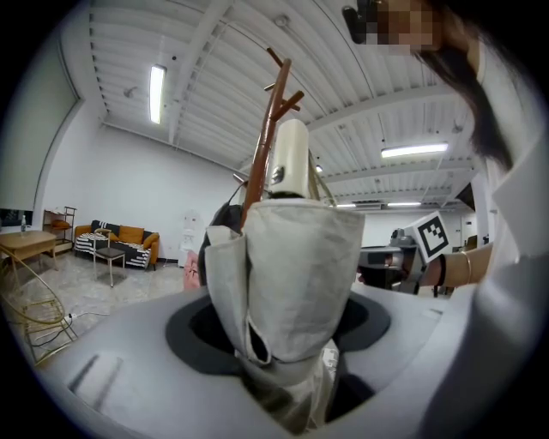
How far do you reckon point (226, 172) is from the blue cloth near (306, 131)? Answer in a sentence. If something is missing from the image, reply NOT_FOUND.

NOT_FOUND

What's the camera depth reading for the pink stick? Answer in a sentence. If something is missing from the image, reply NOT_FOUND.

NOT_FOUND

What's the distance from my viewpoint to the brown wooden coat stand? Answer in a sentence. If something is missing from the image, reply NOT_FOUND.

The brown wooden coat stand appears at a camera distance of 0.25m.

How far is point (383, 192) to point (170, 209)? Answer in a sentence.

The 3D distance between point (383, 192) and point (170, 209) comes to 6.07m.

